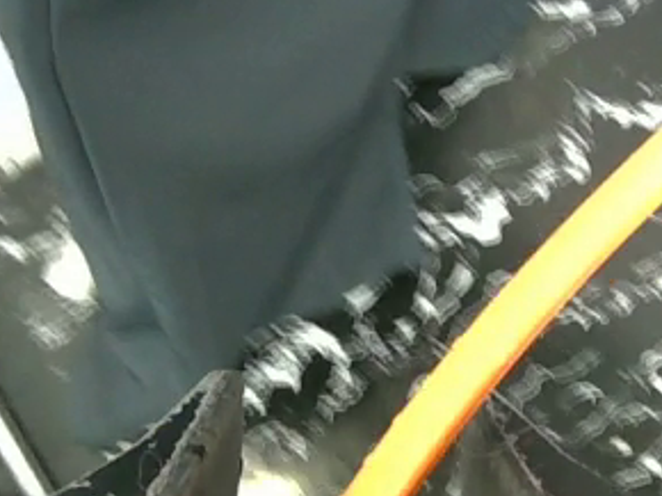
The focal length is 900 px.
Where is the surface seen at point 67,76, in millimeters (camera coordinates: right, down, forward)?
(-84, -54, 290)

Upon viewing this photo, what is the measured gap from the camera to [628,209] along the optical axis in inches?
4.28

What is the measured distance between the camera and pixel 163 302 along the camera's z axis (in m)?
0.416

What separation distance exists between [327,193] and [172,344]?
15.4 cm

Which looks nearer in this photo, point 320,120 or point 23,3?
point 23,3

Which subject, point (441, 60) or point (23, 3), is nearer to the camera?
point (23, 3)

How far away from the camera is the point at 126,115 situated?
0.324 m

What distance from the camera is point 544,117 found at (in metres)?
0.643

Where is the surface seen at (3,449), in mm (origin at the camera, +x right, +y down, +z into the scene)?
(-204, 126, 558)

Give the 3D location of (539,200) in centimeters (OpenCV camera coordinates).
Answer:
(14.4, -3.3, 61.5)

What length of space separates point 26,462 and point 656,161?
20.56 inches

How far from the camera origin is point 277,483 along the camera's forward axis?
0.328ft

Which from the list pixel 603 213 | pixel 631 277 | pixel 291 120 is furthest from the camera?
pixel 631 277

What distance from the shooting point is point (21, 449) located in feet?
1.839

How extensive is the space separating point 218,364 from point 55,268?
0.588 ft

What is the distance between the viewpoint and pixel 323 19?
0.474 m

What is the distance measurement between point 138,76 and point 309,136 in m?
0.166

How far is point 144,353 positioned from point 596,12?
0.425 metres

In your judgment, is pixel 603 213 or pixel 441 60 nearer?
pixel 603 213

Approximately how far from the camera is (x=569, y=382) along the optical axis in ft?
1.830

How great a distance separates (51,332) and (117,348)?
86 millimetres

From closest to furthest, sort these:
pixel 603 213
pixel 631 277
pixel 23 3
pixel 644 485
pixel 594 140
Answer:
pixel 603 213 < pixel 23 3 < pixel 644 485 < pixel 631 277 < pixel 594 140

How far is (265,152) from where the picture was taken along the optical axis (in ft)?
1.435
